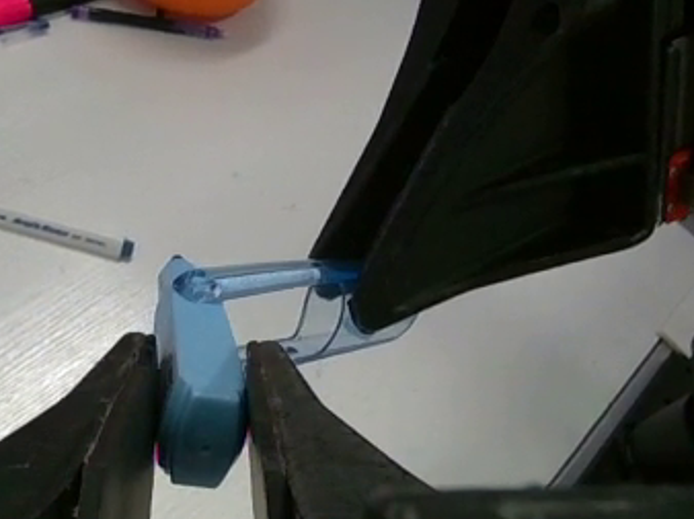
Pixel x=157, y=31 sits 593 millimeters from the camera.
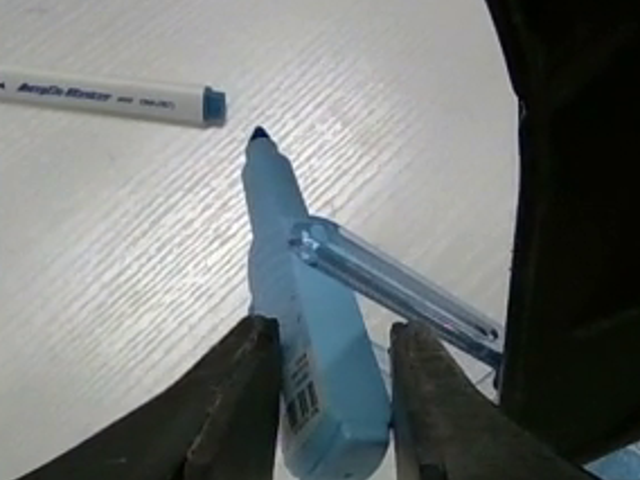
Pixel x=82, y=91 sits 315 millimeters from the camera.
